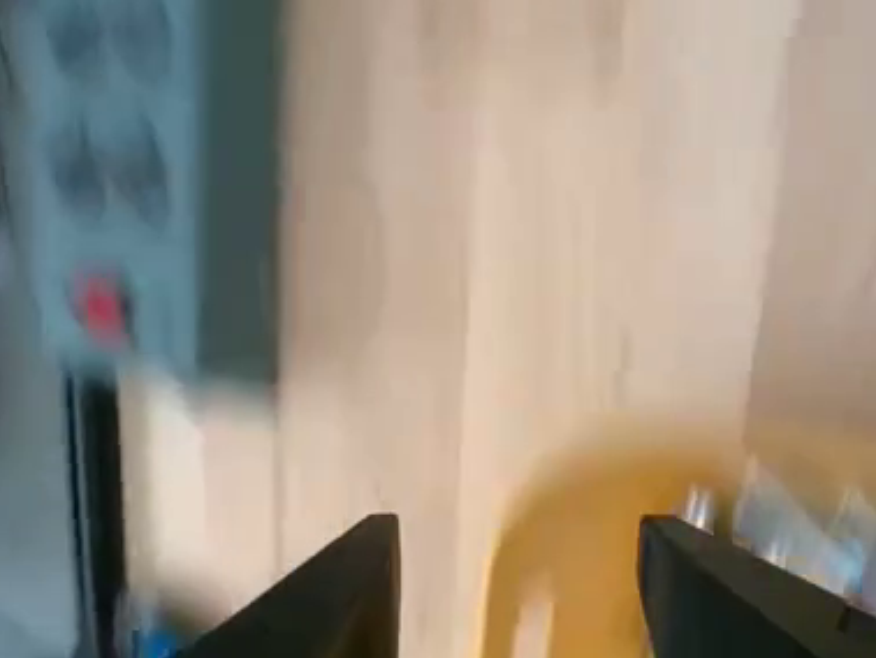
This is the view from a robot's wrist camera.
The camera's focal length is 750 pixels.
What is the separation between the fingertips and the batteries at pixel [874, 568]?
about 4.8 inches
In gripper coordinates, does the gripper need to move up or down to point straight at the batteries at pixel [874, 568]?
down
